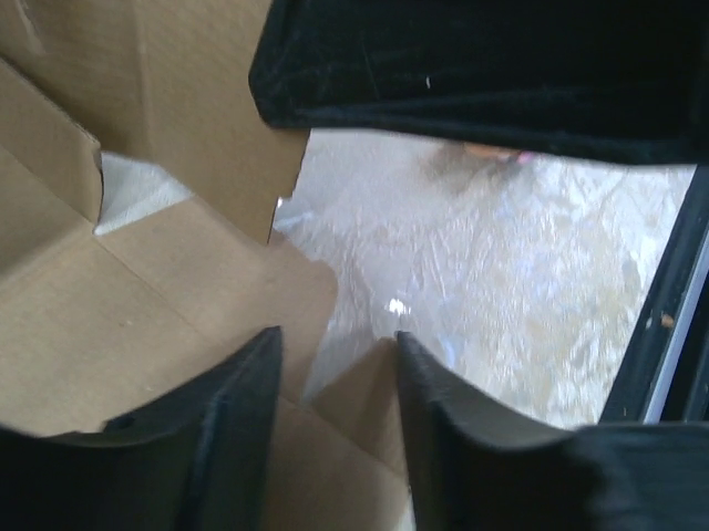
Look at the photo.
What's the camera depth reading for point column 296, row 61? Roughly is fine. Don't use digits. eight centimetres
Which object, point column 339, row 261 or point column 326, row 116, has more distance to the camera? point column 339, row 261
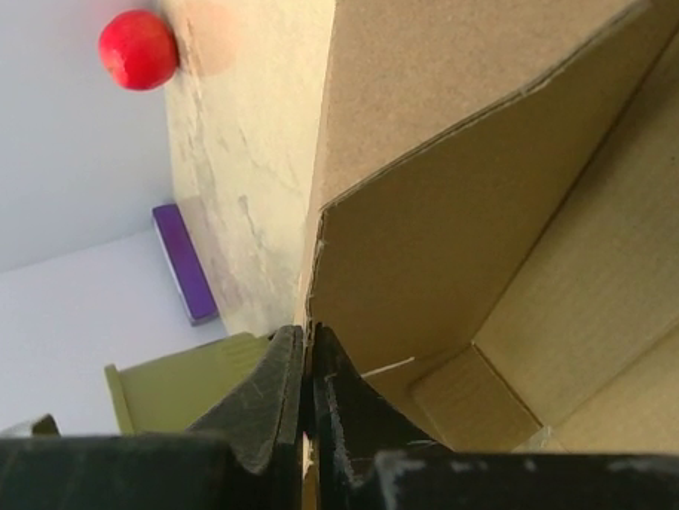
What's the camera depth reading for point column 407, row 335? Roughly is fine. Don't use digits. twenty-one centimetres
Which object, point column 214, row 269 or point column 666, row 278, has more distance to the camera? point column 214, row 269
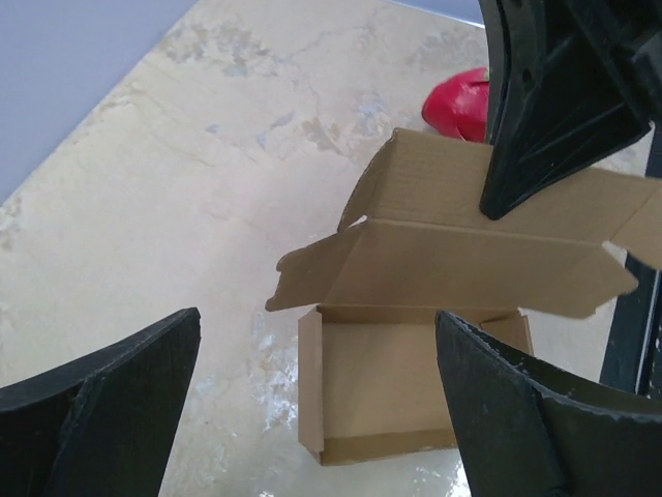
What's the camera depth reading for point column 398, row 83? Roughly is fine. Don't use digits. fifty-six centimetres
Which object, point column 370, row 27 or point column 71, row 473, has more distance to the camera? point column 370, row 27
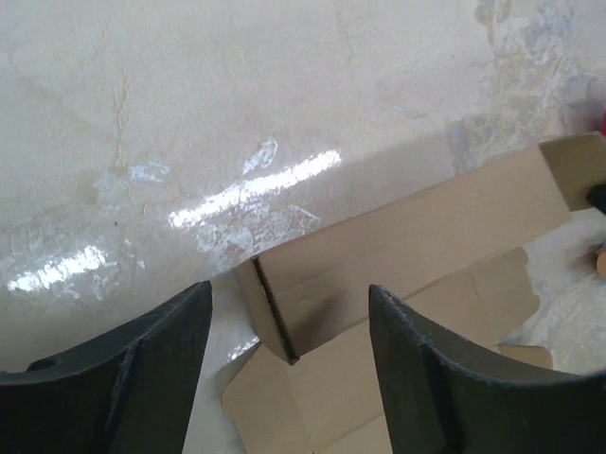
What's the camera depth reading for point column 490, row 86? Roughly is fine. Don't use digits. thirty-two centimetres
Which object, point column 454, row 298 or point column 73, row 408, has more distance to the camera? point column 454, row 298
